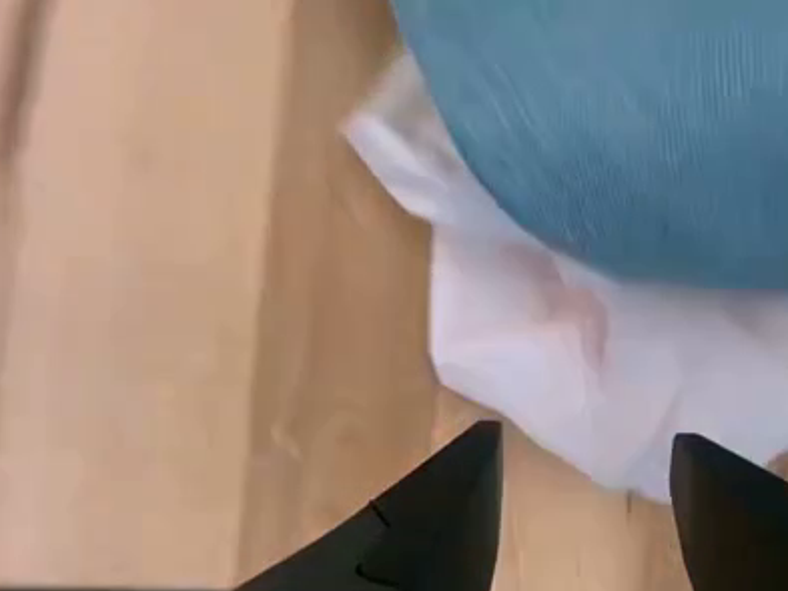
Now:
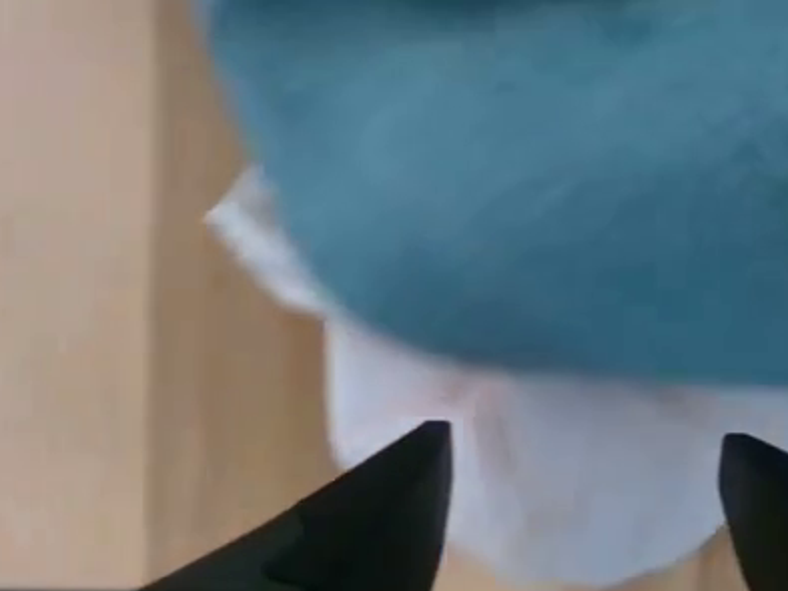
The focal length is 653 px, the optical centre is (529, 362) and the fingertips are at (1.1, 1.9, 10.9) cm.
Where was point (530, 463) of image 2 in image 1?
[624, 376]
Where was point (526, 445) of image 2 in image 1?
[614, 362]
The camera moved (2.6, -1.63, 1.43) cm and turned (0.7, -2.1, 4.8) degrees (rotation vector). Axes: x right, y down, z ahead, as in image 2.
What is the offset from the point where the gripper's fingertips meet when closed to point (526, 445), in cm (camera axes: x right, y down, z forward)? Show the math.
Same point in image 1: (614, 362)
Lens distortion: small
With the camera's turn undone = (614, 362) rotated by (-0.7, 2.1, -4.8) degrees = (638, 362)
Shift in x = 638 - 526 = 112 px
Pixels from centre = 638 - 529 = 109 px
Depth = (focal length * move right - pixels from centre * move ahead) / shift = (653 * 2.6 - 109 * 1.43) / 112 = (1697.8 - 155.87) / 112 = 1541.93 / 112 = 13.8 cm
Right of the camera = (x - centre x) * depth / focal length = (526 - 529) * 13.8 / 653 = -0.1 cm
Down from the camera = (y - centre y) * depth / focal length = (445 - 362) * 13.8 / 653 = 1.8 cm
From the fingertips = (right, down, depth) - fingertips = (-0.1, 1.8, 13.8) - (1.1, 1.9, 10.9) = (-1.2, -0.1, 2.9) cm
If I closed now, would that point be between the fingertips? no
